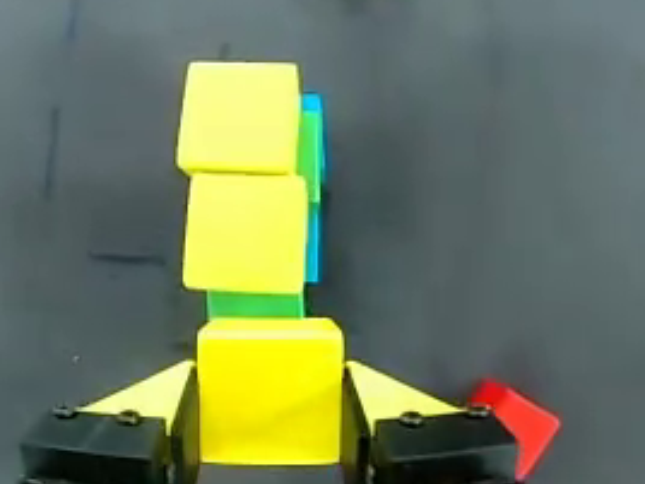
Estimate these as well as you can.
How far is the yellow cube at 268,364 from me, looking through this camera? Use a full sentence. In camera coordinates, the yellow cube at 268,364 has a depth of 10.5 centimetres.
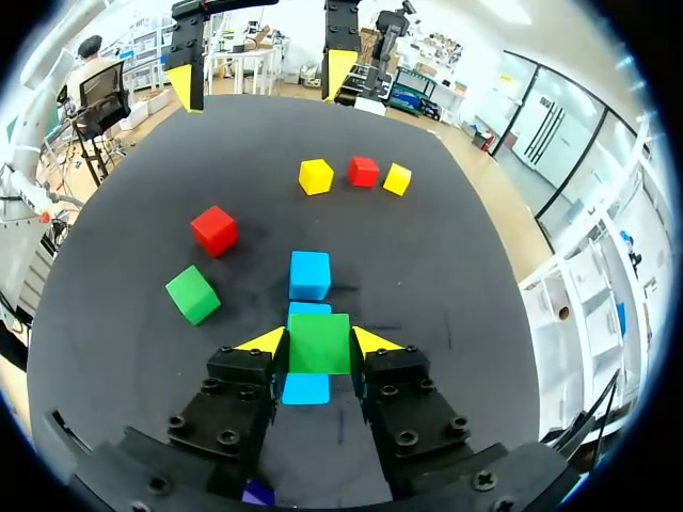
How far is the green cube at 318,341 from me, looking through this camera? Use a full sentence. In camera coordinates, the green cube at 318,341 has a depth of 9.9 centimetres.
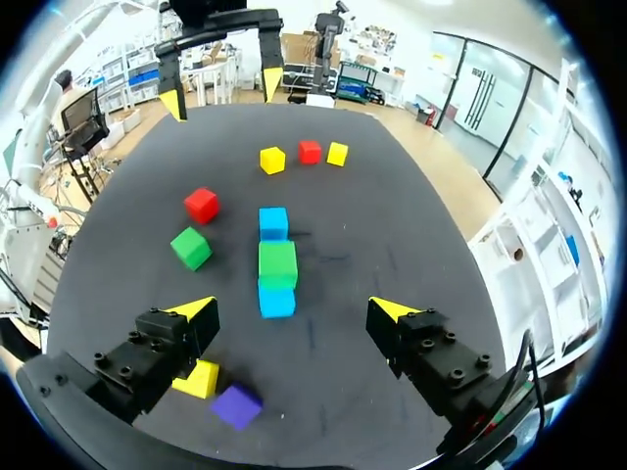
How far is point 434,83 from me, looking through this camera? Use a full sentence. In camera coordinates, point 434,83 has a depth of 286.8 centimetres.
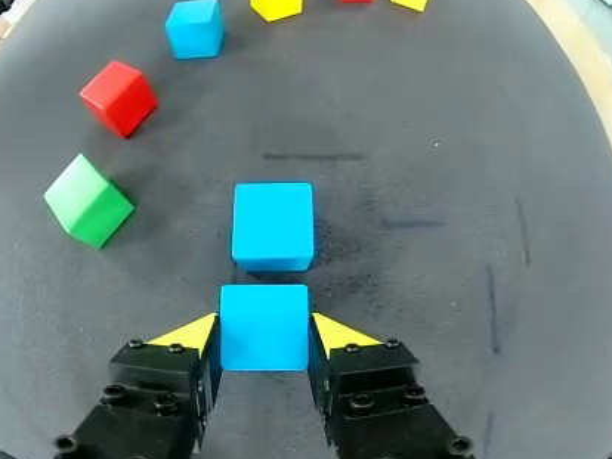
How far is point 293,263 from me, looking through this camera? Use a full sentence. In camera coordinates, point 293,263 has a depth of 12.1 centimetres.
